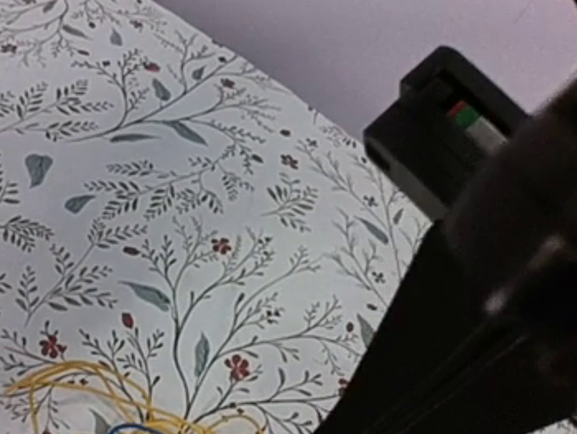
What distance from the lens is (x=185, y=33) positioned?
1.795 feet

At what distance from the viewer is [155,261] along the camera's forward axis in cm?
33.9

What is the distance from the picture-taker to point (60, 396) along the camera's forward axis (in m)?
0.254

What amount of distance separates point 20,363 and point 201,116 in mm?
268

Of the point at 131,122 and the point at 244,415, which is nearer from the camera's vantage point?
the point at 244,415

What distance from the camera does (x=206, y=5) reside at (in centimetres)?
61.0

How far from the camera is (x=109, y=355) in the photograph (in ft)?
0.925

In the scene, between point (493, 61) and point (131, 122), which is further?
point (493, 61)

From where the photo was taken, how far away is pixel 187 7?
2.043ft

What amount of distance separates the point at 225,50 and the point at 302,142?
0.460ft

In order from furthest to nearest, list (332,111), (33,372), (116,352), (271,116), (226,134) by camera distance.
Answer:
(332,111) > (271,116) > (226,134) > (116,352) > (33,372)

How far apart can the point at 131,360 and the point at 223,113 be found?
0.840 feet

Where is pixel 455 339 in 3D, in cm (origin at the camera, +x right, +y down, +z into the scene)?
(3.3, 2.3, 10.5)

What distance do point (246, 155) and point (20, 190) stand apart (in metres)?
0.186

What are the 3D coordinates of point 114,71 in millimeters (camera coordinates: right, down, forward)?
(-146, -124, 451)

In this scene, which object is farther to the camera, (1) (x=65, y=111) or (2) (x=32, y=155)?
(1) (x=65, y=111)

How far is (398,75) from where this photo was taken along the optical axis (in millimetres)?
562

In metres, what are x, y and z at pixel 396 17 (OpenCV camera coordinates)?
(0.108, -0.201, 0.534)

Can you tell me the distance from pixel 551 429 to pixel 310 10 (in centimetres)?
46.2

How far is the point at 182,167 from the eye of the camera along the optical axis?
1.339 feet

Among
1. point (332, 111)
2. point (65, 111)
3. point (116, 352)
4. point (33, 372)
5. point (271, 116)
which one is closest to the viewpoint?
point (33, 372)

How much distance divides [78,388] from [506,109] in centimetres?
24.0

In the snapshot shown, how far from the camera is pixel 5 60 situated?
0.402 m
